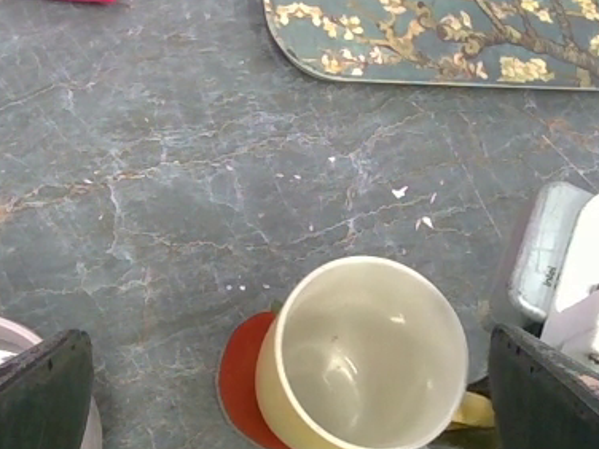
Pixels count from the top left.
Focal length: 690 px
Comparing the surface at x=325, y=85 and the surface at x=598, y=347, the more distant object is the surface at x=325, y=85.
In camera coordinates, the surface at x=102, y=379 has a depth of 34.1 centimeters.
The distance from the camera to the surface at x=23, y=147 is 37.4 centimeters.
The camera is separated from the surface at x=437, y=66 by 46.5 centimeters.
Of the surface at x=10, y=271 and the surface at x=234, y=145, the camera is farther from the surface at x=234, y=145.
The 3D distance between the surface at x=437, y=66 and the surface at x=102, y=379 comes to 29.2 centimeters.
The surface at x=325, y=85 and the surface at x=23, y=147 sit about 18.5 centimeters from each other.
